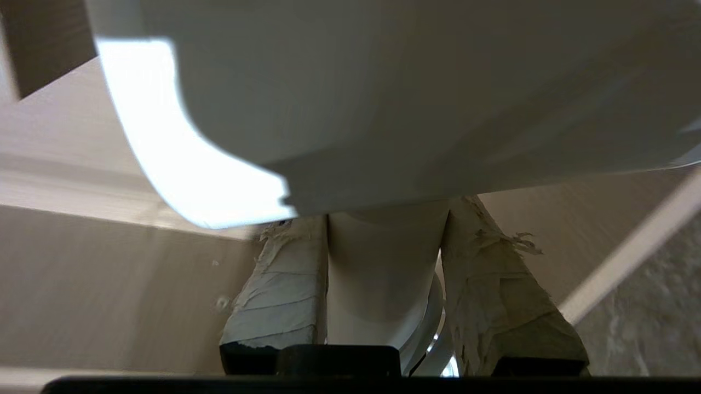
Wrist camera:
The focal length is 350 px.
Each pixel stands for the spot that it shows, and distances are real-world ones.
What's the as-the-crow-flies distance from the spot at column 516, row 212 to the spot at column 670, row 314? A rough figure will do.
Just about 12 cm.
How much more distant from the viewpoint is the spot at column 516, row 212 than the spot at column 659, row 215? A rough figure will do.
It's 8 cm deeper.
Compare the depth of the spot at column 364, row 314 and the spot at column 675, row 311. Which is farther?
Looks like the spot at column 675, row 311.
Is the spot at column 683, row 321 at a shallower depth than the spot at column 664, row 195? Return a boolean.
False
